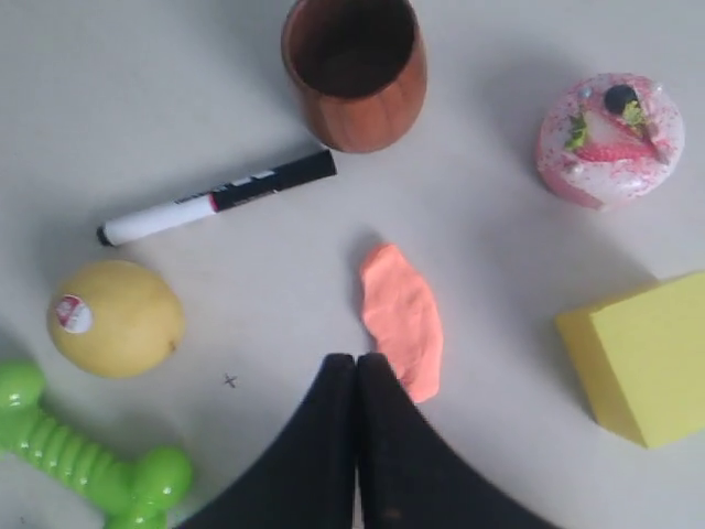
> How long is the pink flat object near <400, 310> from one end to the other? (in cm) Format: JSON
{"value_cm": 8.2}
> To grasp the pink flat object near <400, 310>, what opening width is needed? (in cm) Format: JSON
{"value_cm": 3.8}
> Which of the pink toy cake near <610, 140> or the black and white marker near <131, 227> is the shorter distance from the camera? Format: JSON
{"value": "pink toy cake"}
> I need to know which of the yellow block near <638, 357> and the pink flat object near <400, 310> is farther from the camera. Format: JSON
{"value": "pink flat object"}
